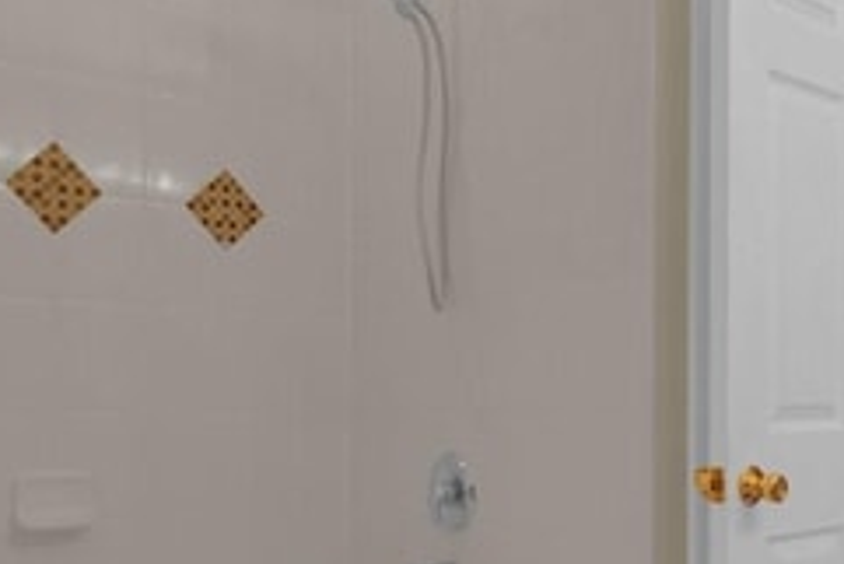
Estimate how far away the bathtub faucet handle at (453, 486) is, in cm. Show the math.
Opposite edges: (450, 451), (450, 531)
Actual size ≈ 16.8 cm
Size in the image = 531 − 451 = 80 px
Focal length ≈ 960 px
Depth = focal length × actual size ÷ size in the image = 960 × 16.8 ÷ 80 = 201.6 cm
